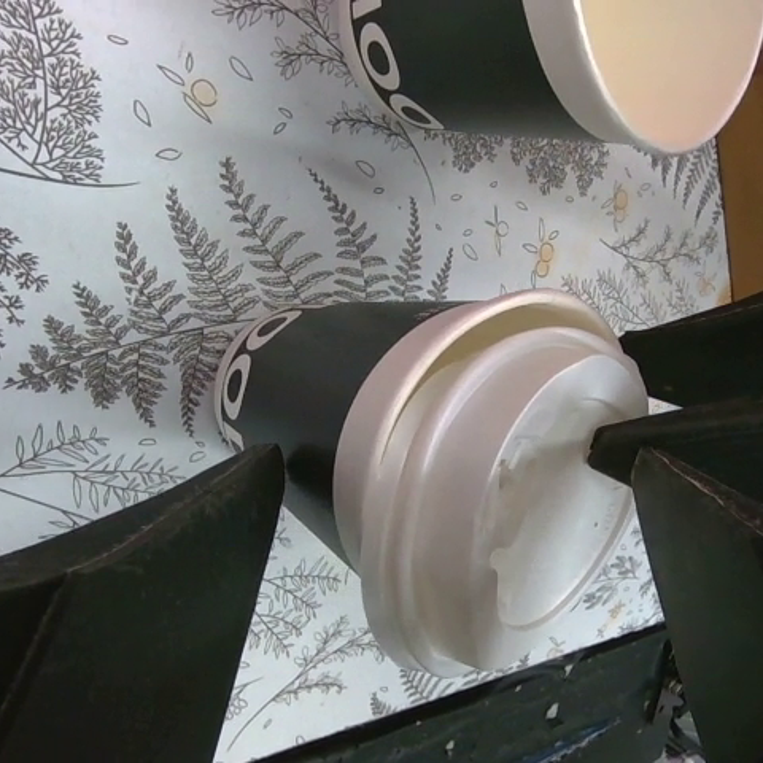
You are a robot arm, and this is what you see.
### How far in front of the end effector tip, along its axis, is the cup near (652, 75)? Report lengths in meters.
0.070 meters

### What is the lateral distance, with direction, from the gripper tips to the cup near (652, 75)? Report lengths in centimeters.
Right: 4.6 centimeters

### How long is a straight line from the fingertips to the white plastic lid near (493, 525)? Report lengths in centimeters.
2.5 centimeters

